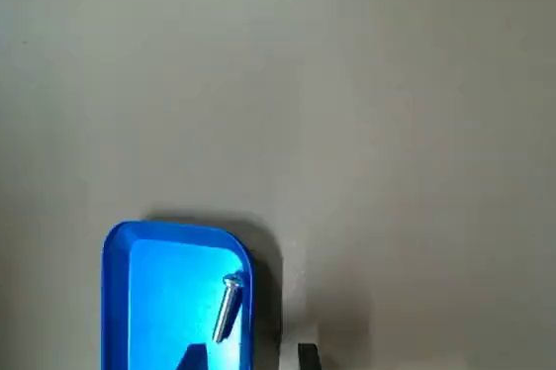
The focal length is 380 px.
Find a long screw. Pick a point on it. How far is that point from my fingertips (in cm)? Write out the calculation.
Where the fingertips would meet: at (254, 359), depth ≈ 15.6 cm
Long screw: at (228, 307), depth ≈ 16.9 cm
Forward = object depth - fingertip depth = 16.9 - 15.6 = 1.3 cm
Right of the fingertips ≈ -1.2 cm
Down from the fingertips ≈ -1.9 cm
Straight-line distance = √(forward² + right² + down²) = √(1.3² + (-1.2)² + (-1.9)²) = 2.6 cm
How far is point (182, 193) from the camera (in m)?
0.191
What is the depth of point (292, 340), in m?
0.168
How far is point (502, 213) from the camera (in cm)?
13.1
